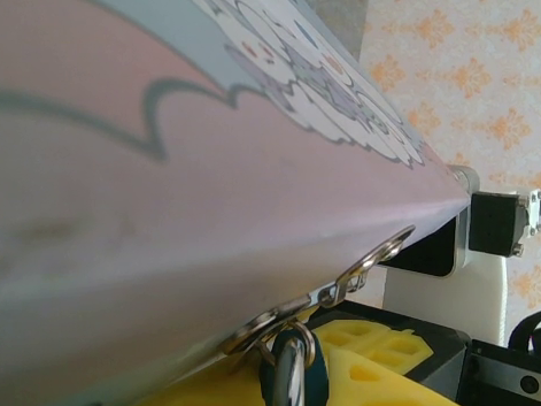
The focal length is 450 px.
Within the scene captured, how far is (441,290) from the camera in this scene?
182 millimetres

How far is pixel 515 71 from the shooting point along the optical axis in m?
0.630

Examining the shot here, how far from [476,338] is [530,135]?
54.5 cm

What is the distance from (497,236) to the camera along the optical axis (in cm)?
16.6

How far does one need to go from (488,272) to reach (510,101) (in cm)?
55.2

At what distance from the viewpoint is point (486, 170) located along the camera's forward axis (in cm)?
63.8

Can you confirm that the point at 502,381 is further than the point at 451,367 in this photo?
Yes

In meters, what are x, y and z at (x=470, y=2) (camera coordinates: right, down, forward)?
(0.297, -0.297, 0.657)

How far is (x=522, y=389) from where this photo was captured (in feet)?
0.504

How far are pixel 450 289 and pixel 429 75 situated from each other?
1.864ft

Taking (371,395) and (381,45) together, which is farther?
(381,45)

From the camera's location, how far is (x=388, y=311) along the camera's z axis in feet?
0.637

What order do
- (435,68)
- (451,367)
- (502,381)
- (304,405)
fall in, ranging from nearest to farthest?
(304,405), (451,367), (502,381), (435,68)

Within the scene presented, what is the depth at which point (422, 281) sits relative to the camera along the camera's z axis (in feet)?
0.607

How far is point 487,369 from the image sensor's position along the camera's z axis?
0.533 ft

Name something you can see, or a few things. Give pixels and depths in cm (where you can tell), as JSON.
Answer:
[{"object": "metal ring", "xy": [377, 261]}, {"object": "padlock", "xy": [319, 388], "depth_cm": 7.4}]

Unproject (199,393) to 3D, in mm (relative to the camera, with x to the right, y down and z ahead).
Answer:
(-12, 32, 75)
